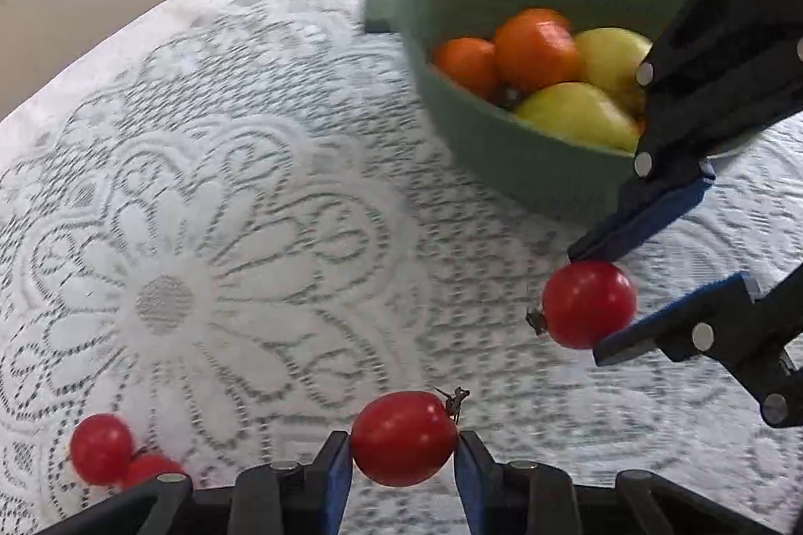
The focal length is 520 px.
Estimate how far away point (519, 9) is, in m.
0.276
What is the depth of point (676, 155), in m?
0.123
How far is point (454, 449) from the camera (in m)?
0.156
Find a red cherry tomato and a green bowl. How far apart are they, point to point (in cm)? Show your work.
Red cherry tomato: pixel (404, 438), depth ≈ 14.9 cm
Green bowl: pixel (476, 141), depth ≈ 19.9 cm
Offset across the image ≈ 11.0 cm
Depth offset = 19.9 - 14.9 = 5.0 cm
Straight-line distance = sqrt(offset across the image^2 + depth offset^2) = sqrt(11.0^2 + 5.0^2) = 12.1 cm
